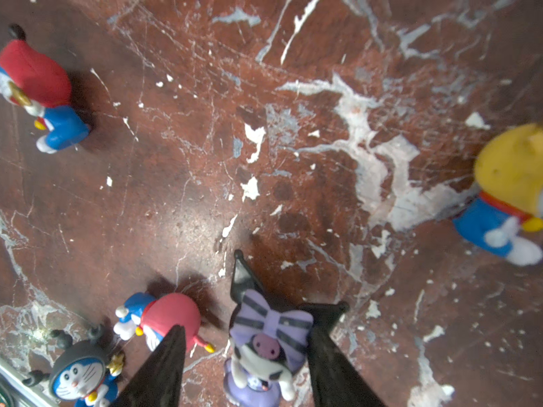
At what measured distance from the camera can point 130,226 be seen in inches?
4.94

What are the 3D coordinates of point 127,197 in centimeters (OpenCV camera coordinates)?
(-8.3, -0.3, 12.3)

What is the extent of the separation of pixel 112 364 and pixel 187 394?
0.051 metres

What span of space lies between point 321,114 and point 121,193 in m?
0.114

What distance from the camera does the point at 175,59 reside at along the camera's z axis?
0.352ft

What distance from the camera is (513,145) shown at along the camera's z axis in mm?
85

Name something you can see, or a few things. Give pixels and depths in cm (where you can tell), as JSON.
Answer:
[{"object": "yellow toy", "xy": [522, 176]}, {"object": "grey toy", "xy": [81, 373], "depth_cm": 12.0}, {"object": "pink toy", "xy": [165, 317], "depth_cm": 10.6}, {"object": "red toy", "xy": [35, 88], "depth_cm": 9.3}, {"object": "floor", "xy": [173, 176], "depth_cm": 11.8}, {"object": "purple toy", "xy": [264, 348]}]

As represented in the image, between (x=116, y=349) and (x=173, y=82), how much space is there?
6.39 inches

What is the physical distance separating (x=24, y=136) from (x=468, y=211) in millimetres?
232

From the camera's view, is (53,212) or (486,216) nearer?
(486,216)

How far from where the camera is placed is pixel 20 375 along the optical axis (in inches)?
6.26

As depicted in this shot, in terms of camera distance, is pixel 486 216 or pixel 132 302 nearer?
pixel 486 216

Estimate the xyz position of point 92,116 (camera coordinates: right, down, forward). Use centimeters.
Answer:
(-10.0, -4.5, 11.6)

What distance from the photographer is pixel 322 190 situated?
0.112 metres

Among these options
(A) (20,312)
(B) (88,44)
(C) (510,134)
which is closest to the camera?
(C) (510,134)

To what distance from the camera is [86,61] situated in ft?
0.365

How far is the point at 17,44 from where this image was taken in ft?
0.295

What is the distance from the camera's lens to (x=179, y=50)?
107mm
